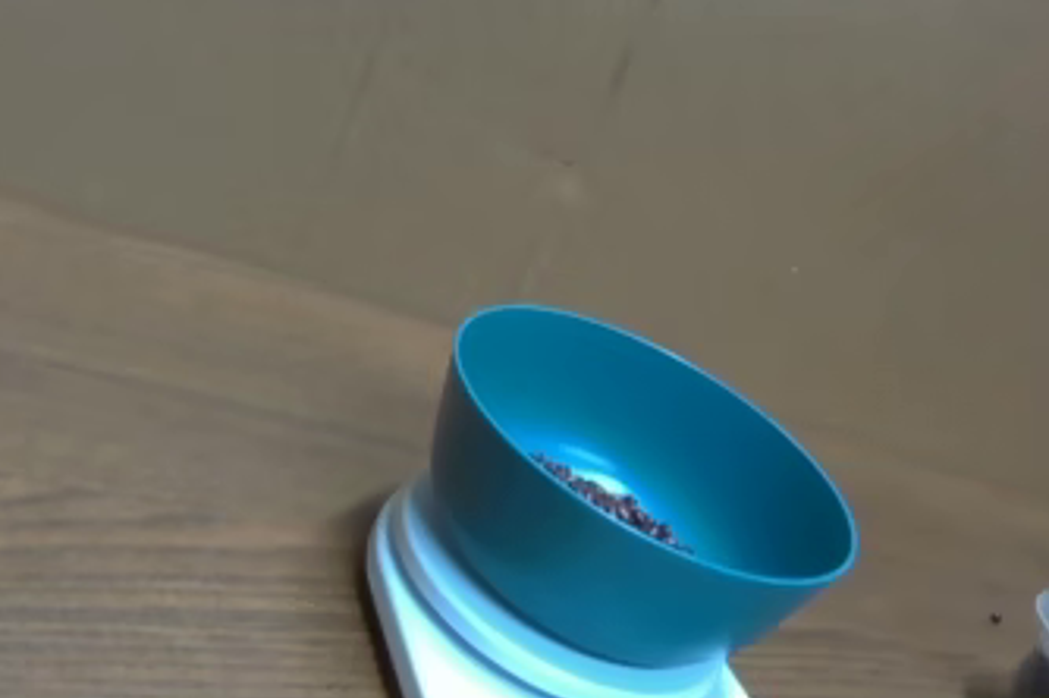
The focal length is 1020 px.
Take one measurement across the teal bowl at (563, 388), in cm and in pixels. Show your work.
True size ≈ 13.9 cm
Opposite edges: (444, 388), (796, 608)
Size in pixels = √((796 - 444)² + (608 - 388)²) = 415 px
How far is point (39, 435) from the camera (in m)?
0.399
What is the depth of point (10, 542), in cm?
34.7
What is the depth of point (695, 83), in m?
0.631
